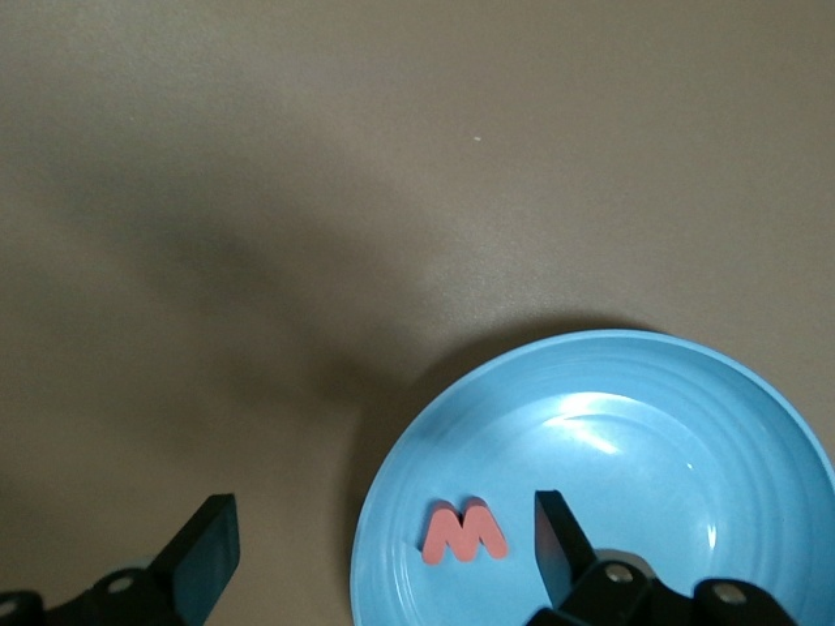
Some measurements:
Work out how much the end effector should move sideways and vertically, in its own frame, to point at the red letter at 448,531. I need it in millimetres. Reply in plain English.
To center the red letter at 448,531 on the tool axis, the gripper moves 23 millimetres to the right and 35 millimetres down.

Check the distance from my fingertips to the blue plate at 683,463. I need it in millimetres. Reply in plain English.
From the end effector fingertips to the blue plate at 683,463 it is 134 millimetres.

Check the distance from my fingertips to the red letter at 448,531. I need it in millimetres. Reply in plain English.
From the end effector fingertips to the red letter at 448,531 it is 58 millimetres.

